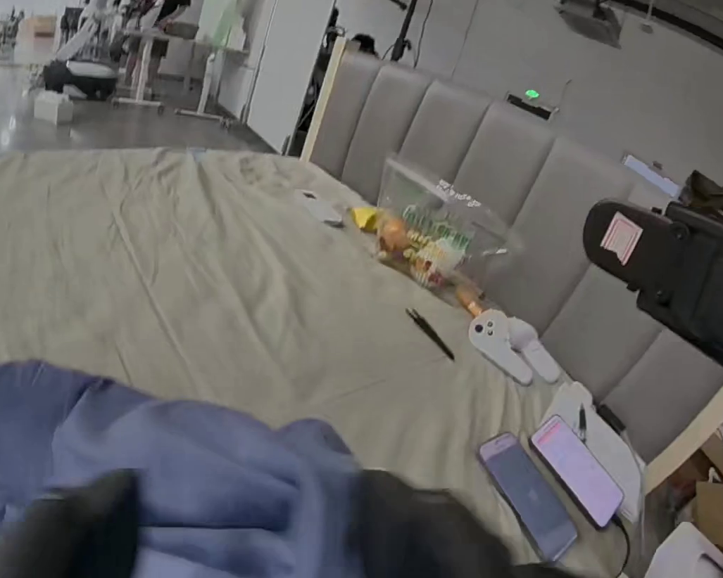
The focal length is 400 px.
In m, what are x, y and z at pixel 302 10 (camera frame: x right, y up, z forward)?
(-0.301, 2.023, 2.463)

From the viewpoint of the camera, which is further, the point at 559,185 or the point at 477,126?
the point at 477,126

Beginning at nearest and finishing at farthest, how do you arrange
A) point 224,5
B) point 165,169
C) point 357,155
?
1. point 165,169
2. point 357,155
3. point 224,5

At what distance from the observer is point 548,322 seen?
69.8 cm

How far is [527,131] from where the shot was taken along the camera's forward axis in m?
0.695

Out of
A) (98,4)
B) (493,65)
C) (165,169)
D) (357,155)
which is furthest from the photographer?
(493,65)

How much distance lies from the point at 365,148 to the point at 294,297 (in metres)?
0.576

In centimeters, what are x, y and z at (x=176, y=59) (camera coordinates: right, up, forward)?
(-217.8, 300.4, 420.2)

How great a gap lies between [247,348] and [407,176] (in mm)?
383

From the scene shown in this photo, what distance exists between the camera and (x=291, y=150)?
2.736m

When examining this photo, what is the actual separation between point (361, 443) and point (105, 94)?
391.4cm

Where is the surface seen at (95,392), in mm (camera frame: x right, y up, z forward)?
(-215, -88, 272)

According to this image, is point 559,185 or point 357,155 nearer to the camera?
point 559,185

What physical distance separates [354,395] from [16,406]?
33.4 centimetres

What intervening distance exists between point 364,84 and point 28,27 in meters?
6.361

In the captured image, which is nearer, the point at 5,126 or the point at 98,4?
the point at 5,126

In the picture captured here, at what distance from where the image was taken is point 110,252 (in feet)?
1.475

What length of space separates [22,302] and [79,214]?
0.232m

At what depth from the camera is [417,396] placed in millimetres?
473

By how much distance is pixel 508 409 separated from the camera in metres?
0.525

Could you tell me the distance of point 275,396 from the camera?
0.382m

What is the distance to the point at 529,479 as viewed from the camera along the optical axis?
42.2cm

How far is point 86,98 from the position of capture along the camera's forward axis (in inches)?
108.98
